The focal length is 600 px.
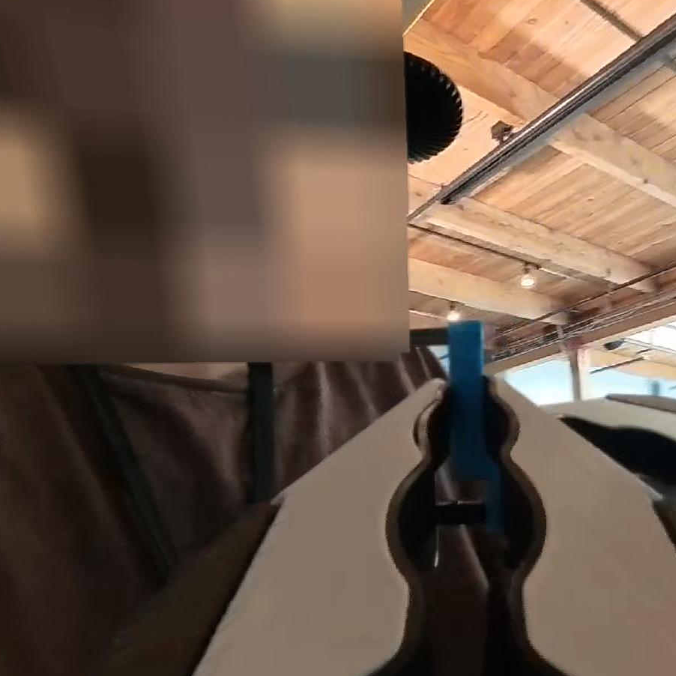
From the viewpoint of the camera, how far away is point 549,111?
10.836ft

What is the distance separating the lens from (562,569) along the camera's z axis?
2.87 inches

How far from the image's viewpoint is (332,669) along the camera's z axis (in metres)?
0.065

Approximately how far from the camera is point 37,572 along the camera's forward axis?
264 millimetres
